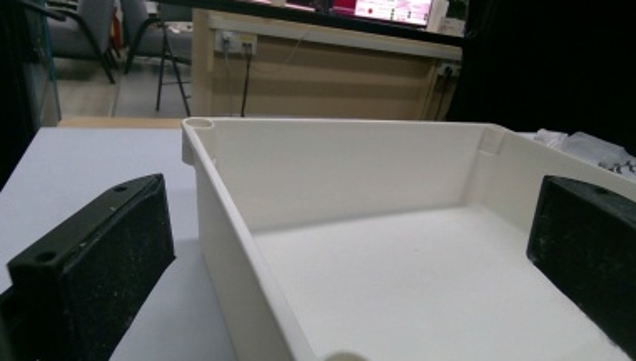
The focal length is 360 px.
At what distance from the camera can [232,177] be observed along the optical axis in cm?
25.0

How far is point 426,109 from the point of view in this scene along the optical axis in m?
1.870

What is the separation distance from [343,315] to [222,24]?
4.817 ft

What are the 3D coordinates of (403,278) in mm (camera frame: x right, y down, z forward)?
(59, 68, 254)

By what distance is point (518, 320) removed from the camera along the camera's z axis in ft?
0.765

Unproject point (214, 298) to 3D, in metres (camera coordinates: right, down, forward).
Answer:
(-0.062, 0.070, 0.214)

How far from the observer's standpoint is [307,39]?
1.553m

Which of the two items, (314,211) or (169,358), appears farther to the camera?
(314,211)

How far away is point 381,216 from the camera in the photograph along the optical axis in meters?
0.322

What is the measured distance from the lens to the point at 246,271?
12.5cm

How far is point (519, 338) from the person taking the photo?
0.220 meters

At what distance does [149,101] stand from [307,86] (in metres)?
1.411

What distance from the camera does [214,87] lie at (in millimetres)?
1556

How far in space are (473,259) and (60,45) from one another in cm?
305.8

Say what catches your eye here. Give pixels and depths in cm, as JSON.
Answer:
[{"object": "white worktop", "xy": [74, 172], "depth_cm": 31.2}]

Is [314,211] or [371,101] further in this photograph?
[371,101]

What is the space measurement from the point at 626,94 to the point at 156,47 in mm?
2710

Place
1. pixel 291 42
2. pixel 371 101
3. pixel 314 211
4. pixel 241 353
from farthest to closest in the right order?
pixel 371 101, pixel 291 42, pixel 314 211, pixel 241 353
